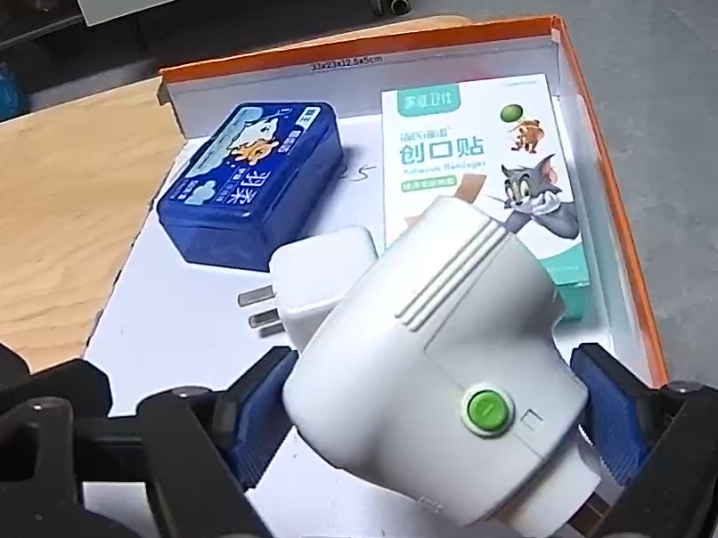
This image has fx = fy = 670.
(1) If the blue tin seen at (247,196) slid sideways at a constant speed, which way, left or right, would get it out of the photo sooner?
(a) left
(b) right
Solution: a
(2) To tow the blue tin seen at (247,196) toward the nearer side edge of the picture, do you pull it right?
(a) yes
(b) no
Solution: b
